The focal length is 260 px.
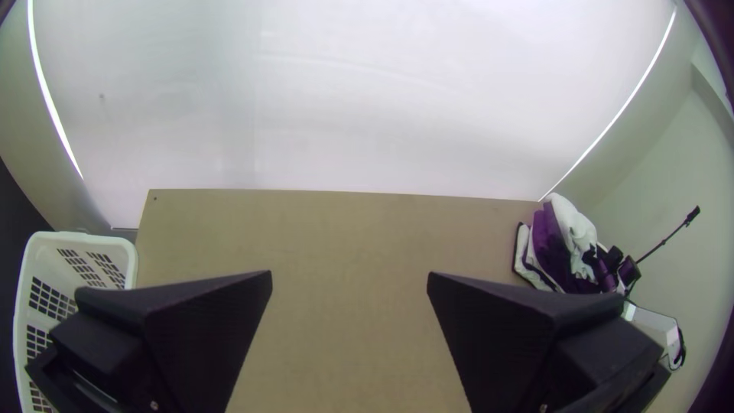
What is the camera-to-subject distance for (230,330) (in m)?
0.071

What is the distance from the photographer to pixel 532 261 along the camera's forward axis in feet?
1.784

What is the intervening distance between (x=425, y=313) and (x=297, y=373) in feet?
0.856

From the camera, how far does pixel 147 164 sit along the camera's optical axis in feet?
1.833

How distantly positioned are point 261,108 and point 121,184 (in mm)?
521

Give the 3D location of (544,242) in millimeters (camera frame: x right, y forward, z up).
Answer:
(463, 494, -72)

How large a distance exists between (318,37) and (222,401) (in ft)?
1.769

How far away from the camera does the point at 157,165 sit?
22.51 inches

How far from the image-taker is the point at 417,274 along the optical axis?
20.23 inches

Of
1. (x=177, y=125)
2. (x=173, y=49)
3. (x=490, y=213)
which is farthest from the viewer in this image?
(x=490, y=213)

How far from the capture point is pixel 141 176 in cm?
58.6

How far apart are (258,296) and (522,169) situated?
3.455ft

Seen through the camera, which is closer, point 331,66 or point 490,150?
point 331,66

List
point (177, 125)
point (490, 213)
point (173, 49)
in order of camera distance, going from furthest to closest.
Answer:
point (490, 213) > point (177, 125) > point (173, 49)

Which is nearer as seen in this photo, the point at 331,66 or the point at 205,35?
the point at 205,35

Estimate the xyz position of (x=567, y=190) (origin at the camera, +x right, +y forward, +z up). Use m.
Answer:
(1.082, 0.966, 0.102)

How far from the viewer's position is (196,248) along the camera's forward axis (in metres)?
0.423

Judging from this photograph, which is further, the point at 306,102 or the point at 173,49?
the point at 306,102

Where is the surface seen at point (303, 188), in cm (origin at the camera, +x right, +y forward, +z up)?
(-13.1, 75.5, 6.7)

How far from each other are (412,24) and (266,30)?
0.286m

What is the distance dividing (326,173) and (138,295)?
69.9cm

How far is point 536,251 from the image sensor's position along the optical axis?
510mm

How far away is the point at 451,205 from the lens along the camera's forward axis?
0.654m
